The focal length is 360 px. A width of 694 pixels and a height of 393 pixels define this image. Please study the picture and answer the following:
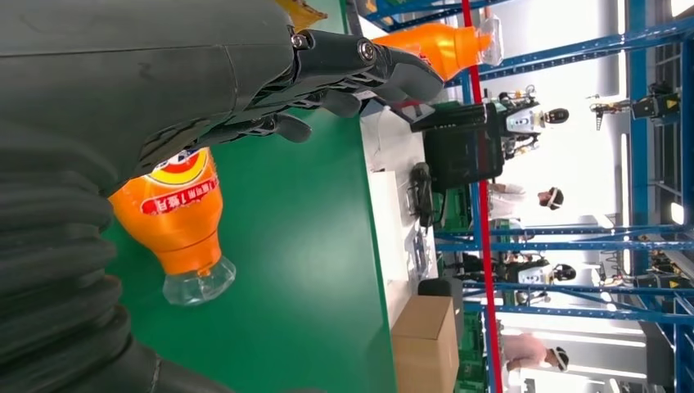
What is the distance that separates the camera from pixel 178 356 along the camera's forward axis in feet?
1.06
